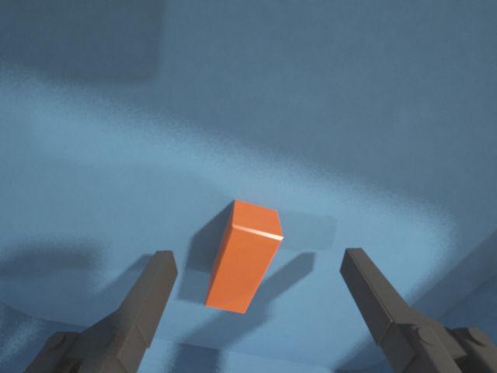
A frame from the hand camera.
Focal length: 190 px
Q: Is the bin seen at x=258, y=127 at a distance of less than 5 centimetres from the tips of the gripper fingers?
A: no
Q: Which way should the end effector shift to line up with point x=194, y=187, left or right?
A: left
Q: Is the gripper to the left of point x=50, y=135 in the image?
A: no
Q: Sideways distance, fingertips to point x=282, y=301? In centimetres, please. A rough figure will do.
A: right by 2 centimetres
